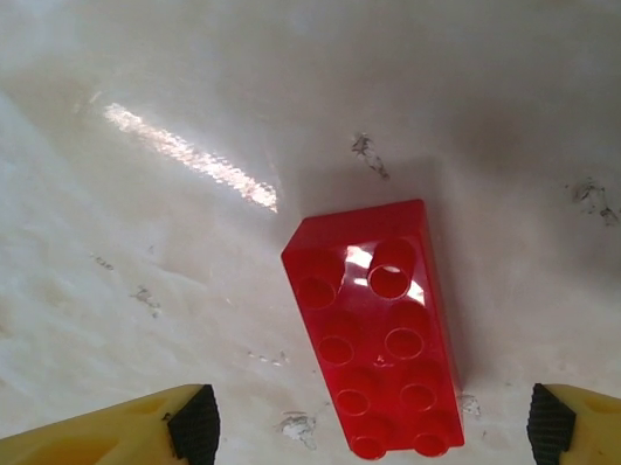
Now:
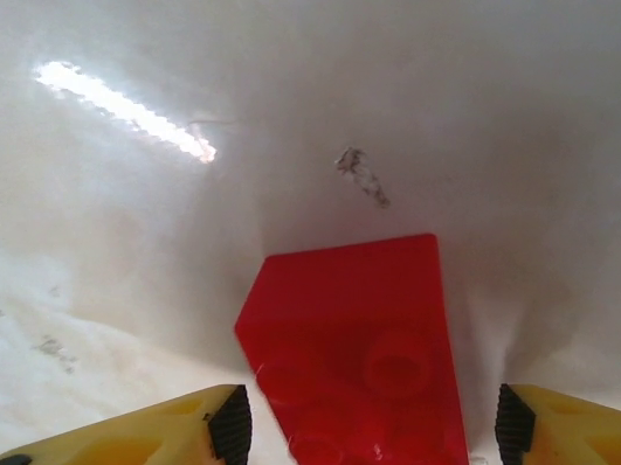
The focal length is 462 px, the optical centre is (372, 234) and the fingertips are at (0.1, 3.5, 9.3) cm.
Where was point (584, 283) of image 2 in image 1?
[534, 237]
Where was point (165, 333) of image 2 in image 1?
[228, 282]
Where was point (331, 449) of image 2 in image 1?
[347, 346]
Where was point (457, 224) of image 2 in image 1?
[438, 192]
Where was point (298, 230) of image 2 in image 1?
[325, 198]
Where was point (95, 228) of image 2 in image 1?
[183, 198]
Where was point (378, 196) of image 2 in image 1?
[381, 172]
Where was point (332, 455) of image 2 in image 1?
[348, 351]
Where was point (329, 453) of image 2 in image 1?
[345, 350]
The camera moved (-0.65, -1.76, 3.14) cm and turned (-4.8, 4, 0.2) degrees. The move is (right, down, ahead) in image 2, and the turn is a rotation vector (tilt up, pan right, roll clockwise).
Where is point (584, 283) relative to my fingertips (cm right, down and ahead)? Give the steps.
Match in image 1: (534, 237)
Lens distortion: small
With the camera's turn undone = (534, 237) rotated by (4.8, -4, -0.2) degrees = (499, 198)
Disparity in x = 499 - 584 = -85 px
Pixels from centre = 499 - 372 = 127 px
Depth = (focal length × move right - pixels from centre × move ahead) / disparity = (462 × (-0.65) - 127 × 3.14) / (-85) = (-300.3 - 398.78) / (-85) = -699.08 / (-85) = 8.2 cm
Right of the camera = (x - centre x) × depth / focal length = (584 - 372) × 8.2 / 462 = 3.8 cm
Down from the camera = (y - centre y) × depth / focal length = (283 - 234) × 8.2 / 462 = 0.9 cm
From the fingertips = (right, down, depth) - fingertips = (3.8, 0.9, 8.2) - (0.1, 3.5, 9.3) = (3.7, -2.6, -1.1) cm
Between the fingers? no
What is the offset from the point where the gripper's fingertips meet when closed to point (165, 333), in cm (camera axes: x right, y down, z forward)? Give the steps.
Match in image 1: (228, 282)
Lens distortion: small
With the camera's turn undone = (228, 282) rotated by (4.8, -4, -0.2) degrees = (193, 244)
Disparity in y = 244 - 333 = -89 px
Pixels from centre = 244 - 234 = 10 px
Depth = (focal length × move down - pixels from centre × move ahead) / disparity = (462 × (-1.76) - 10 × 3.14) / (-89) = (-813.12 - 31.4) / (-89) = -844.52 / (-89) = 9.5 cm
Right of the camera = (x - centre x) × depth / focal length = (165 - 372) × 9.5 / 462 = -4.3 cm
Down from the camera = (y - centre y) × depth / focal length = (333 - 234) × 9.5 / 462 = 2.0 cm
From the fingertips = (right, down, depth) - fingertips = (-4.3, 2.0, 9.5) - (0.1, 3.5, 9.3) = (-4.4, -1.5, 0.2) cm
Between the fingers? maybe
